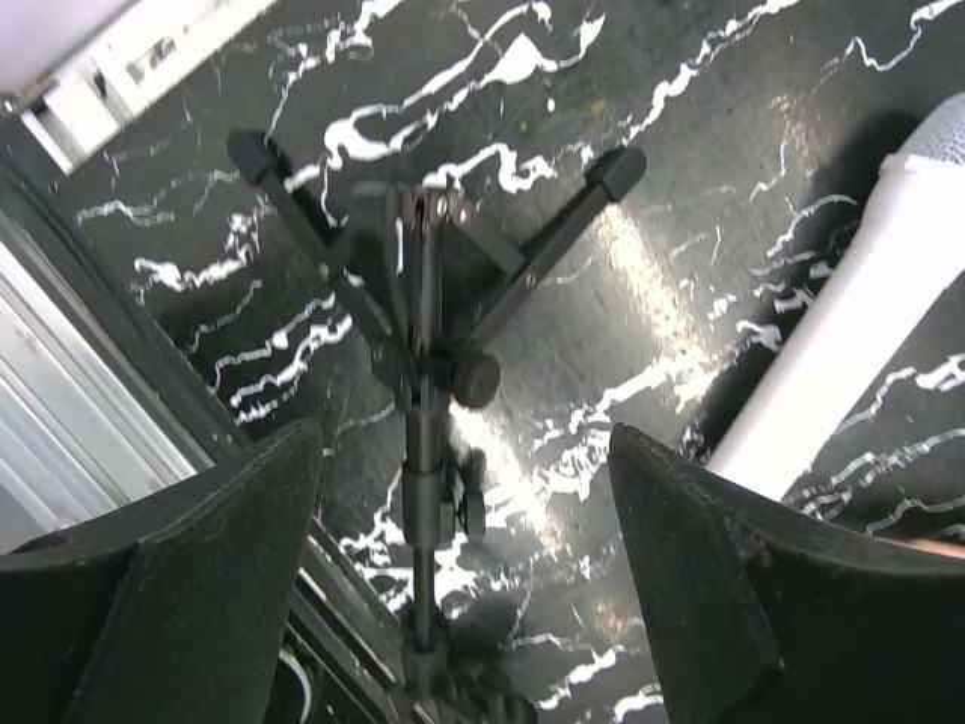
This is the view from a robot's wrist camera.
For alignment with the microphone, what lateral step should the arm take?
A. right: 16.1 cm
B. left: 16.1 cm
A. right: 16.1 cm

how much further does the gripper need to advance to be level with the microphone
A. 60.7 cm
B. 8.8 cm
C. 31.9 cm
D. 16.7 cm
B. 8.8 cm

